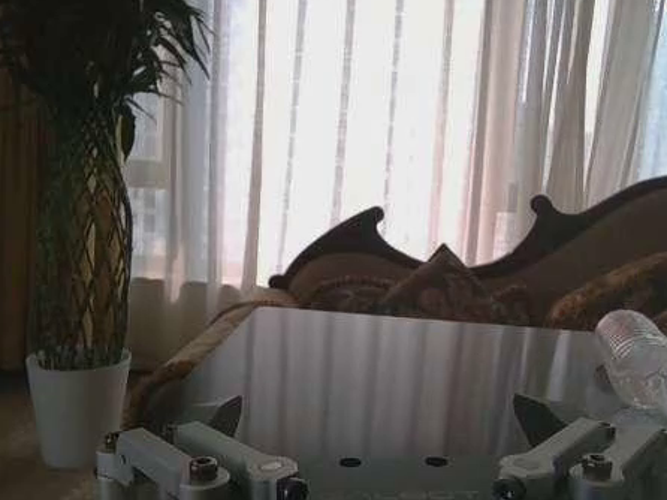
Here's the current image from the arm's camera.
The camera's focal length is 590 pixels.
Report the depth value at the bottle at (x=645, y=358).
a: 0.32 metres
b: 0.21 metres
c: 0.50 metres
c: 0.50 metres
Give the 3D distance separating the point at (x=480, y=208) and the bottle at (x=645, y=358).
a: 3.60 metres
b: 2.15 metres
b: 2.15 metres
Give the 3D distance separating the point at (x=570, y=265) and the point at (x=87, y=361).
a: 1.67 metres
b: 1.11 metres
a: 1.67 metres
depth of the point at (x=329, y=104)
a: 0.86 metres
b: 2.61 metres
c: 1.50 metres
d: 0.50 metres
b: 2.61 metres
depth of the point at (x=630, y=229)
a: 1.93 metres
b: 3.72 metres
a: 1.93 metres
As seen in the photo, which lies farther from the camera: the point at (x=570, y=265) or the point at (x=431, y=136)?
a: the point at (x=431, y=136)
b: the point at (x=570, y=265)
a: the point at (x=431, y=136)
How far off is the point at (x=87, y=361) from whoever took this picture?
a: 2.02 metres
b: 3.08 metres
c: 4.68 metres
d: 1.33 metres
a: 2.02 metres
